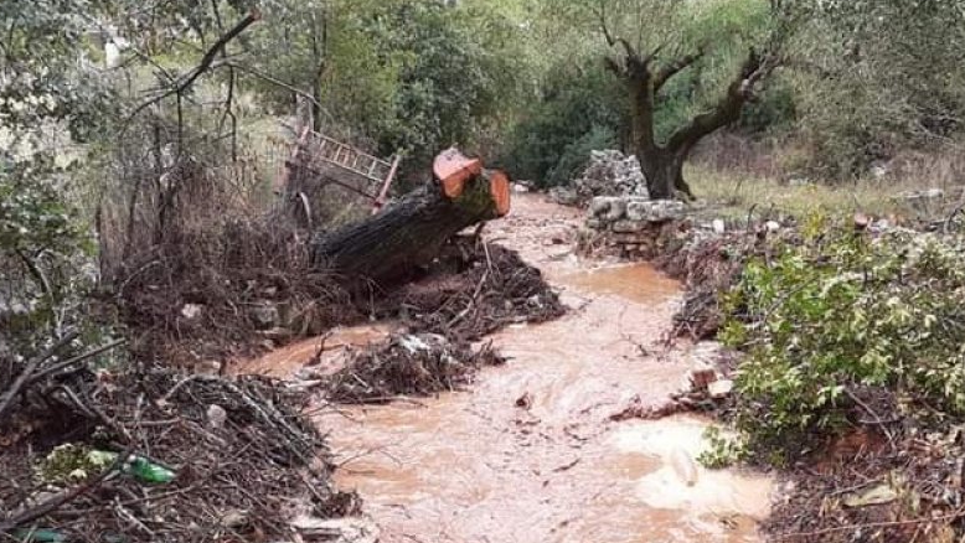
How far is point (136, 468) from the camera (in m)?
3.32
